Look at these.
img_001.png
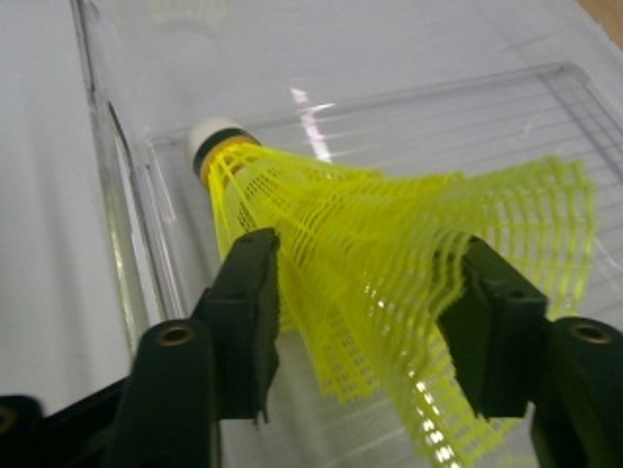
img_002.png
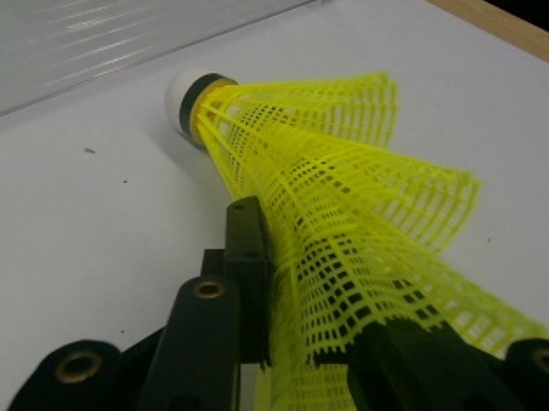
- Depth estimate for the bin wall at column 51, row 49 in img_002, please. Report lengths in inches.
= 6.6
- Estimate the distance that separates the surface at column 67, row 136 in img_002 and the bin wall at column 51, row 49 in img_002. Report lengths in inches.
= 2.3
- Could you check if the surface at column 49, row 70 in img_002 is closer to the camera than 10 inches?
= Yes.
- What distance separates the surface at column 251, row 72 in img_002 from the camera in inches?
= 7.3
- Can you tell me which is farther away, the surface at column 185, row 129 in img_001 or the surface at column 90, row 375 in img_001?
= surface at column 185, row 129 in img_001
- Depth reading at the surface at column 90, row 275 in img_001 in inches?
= 6.1
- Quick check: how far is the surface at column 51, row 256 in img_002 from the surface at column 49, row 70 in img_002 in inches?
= 3.7
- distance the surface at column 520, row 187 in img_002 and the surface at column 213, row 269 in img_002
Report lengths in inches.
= 6.0
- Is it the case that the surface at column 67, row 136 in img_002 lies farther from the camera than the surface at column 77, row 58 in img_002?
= No.
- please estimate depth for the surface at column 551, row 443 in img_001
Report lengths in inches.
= 2.5
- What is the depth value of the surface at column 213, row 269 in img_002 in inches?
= 3.1
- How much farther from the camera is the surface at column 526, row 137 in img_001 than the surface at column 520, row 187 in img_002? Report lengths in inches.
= 1.9
